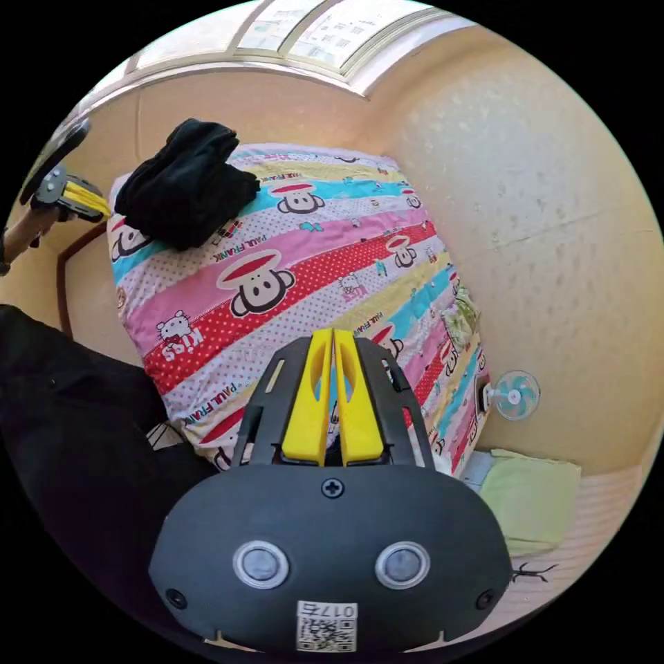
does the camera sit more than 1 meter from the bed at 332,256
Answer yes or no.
No
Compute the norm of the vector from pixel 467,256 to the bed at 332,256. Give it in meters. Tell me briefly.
Straight-line distance, pixel 467,256 to the bed at 332,256: 0.937 meters.
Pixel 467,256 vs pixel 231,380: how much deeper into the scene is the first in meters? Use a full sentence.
The distance from the camera to pixel 467,256 exceeds that to pixel 231,380 by 0.547 meters.
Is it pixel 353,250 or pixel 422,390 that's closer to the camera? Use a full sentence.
Looking at pixel 353,250 and pixel 422,390, the camera sits closer to pixel 353,250.
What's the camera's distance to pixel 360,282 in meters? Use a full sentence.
From the viewpoint of this photo, pixel 360,282 is 0.641 meters away.
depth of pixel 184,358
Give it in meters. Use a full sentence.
The depth of pixel 184,358 is 0.365 meters.
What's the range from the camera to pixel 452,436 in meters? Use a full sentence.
Along the camera's viewing axis, pixel 452,436 is 0.833 meters out.
